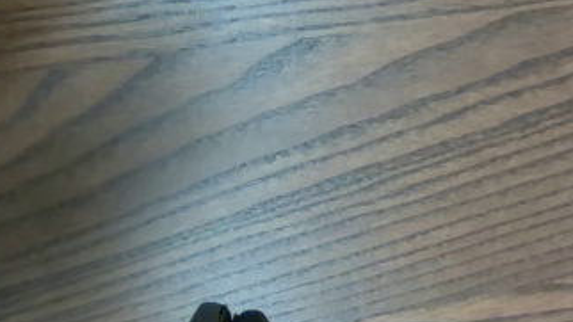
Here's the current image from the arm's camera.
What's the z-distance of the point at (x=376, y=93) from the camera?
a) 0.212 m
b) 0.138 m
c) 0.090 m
a
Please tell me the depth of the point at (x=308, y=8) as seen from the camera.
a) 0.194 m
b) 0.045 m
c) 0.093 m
a
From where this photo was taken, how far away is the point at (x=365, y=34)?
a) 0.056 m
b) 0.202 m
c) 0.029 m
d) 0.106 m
b
